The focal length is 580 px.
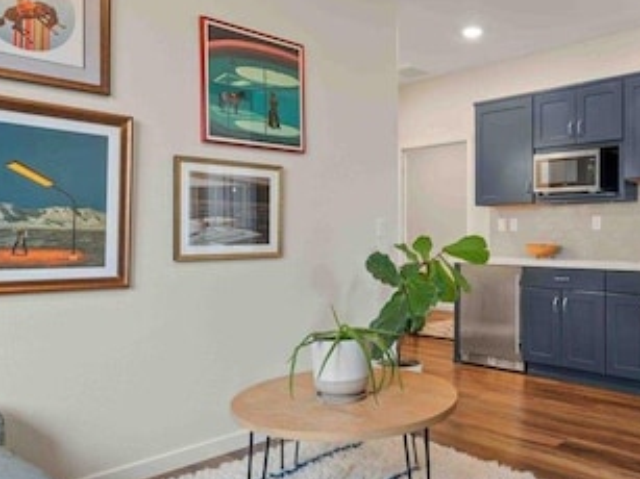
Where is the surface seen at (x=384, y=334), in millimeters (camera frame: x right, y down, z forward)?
(258, 361, 2195)

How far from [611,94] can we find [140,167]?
319cm

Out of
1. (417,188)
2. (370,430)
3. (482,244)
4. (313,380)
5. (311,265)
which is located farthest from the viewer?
(417,188)

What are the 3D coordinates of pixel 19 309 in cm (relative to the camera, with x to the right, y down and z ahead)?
(-109, 26, 233)

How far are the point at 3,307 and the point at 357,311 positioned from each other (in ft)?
5.71

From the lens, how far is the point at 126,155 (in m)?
2.52

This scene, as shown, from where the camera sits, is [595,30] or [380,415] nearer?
[380,415]

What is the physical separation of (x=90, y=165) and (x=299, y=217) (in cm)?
106

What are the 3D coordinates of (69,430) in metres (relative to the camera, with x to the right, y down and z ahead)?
(-0.95, 0.74, 2.43)

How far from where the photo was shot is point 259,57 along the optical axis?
2.94m

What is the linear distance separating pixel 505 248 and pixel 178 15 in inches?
133

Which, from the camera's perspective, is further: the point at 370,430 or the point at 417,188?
the point at 417,188

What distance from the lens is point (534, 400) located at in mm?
3469

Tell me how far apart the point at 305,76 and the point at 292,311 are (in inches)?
49.3

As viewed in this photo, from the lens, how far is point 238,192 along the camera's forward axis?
2.90 m

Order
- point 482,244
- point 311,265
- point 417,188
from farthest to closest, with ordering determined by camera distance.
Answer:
point 417,188, point 311,265, point 482,244

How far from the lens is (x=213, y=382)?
283cm

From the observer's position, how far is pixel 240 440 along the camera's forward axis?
2906mm

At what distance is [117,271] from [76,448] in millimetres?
708

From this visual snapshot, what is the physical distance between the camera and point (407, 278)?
111 inches

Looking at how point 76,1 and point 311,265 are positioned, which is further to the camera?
point 311,265

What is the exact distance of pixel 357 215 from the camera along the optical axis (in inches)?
133

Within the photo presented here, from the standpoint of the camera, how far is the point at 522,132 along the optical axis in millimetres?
4455
